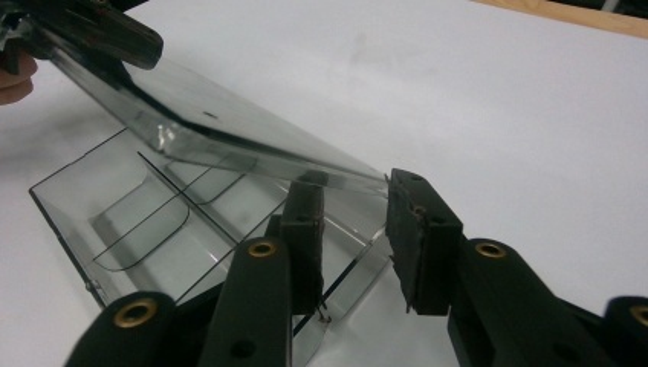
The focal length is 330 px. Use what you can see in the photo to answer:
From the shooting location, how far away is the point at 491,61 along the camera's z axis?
0.287m

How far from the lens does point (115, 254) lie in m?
0.209

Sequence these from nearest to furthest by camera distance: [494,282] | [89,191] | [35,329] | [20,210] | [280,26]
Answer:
[494,282] < [35,329] < [89,191] < [20,210] < [280,26]

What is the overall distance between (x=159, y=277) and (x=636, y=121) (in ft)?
1.077

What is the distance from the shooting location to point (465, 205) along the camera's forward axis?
20.2cm

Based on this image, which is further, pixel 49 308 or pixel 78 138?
pixel 78 138

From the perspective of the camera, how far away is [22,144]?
302mm

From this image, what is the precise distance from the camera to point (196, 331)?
0.207ft

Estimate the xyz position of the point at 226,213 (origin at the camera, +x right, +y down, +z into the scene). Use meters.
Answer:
(-0.064, 0.020, 0.220)

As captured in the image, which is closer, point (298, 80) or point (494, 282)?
point (494, 282)

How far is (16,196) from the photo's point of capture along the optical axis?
260 mm

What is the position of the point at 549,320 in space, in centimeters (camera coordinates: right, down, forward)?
(3.6, 2.2, 5.2)

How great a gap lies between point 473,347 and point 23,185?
1.115 ft

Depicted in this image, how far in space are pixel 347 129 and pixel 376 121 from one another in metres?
0.023

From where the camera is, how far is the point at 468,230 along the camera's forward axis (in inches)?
7.55

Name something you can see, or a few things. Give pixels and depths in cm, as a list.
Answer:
- box [138, 207]: 23.4 cm

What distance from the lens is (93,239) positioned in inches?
8.62

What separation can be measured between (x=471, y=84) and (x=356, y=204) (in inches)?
5.89
